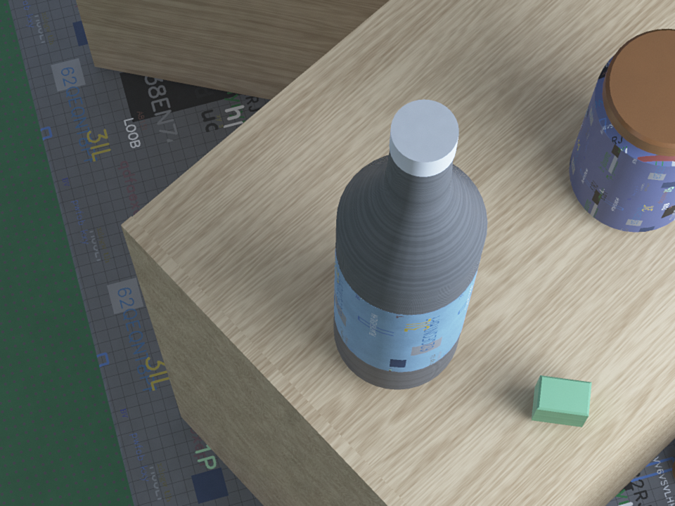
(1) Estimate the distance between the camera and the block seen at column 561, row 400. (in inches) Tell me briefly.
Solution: 39.5 inches from the camera.
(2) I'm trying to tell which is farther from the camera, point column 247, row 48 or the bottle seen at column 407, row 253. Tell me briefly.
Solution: Point column 247, row 48 is the more distant one.
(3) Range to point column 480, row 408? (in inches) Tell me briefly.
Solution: About 40.6 inches.
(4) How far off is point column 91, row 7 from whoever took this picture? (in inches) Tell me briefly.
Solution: Approximately 59.7 inches.
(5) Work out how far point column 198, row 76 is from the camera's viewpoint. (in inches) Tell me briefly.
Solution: Roughly 63.4 inches from the viewpoint.
